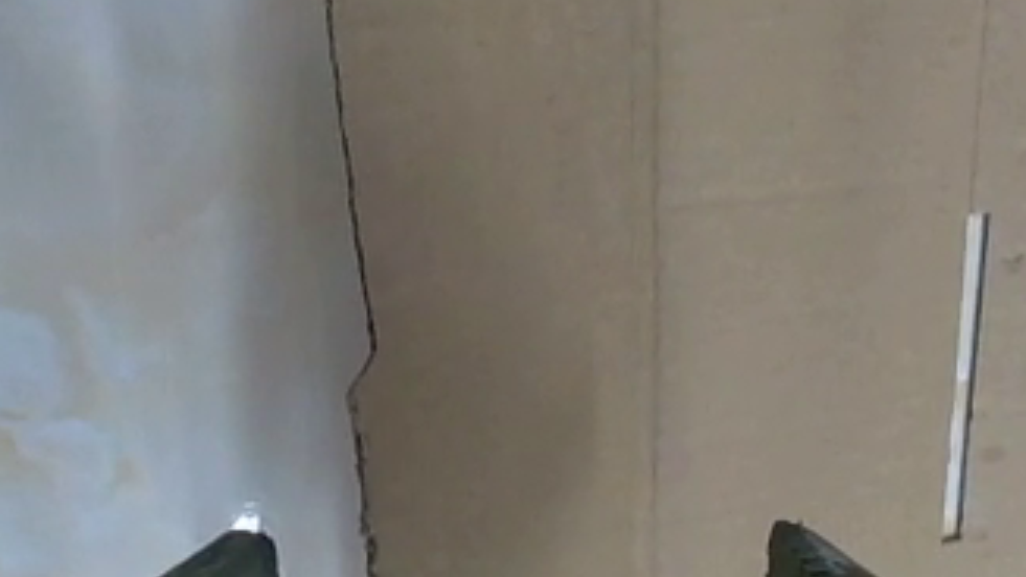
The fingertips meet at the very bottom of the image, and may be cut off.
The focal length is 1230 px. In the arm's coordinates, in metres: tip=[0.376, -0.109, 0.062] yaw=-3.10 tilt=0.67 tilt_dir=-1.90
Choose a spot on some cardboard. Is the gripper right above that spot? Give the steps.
Cardboard: pixel (691, 79)
Where the gripper would land: (439, 457)
Gap right in the picture: about 0.039 m
Gap up in the picture: about 0.056 m
Picture right, in the arm's axes = (cos(yaw), sin(yaw)) = (cos(-3.10), sin(-3.10)) = (-0.999, -0.042)
Picture up, in the arm's axes = (-sin(yaw), cos(yaw)) = (0.042, -0.999)
Move = gap right * picture right + gap up * picture up = 0.039 * (-0.999, -0.042) + 0.056 * (0.042, -0.999) = (-0.037, -0.058) m
Target = tip + move = (0.376, -0.109) + (-0.037, -0.058) = (0.339, -0.167) m
Length of the move = sqrt((-0.037)^2 + (-0.058)^2) = 0.069 m
Lined up (within 0.02 m)? 0.069 >= 0.02, so no
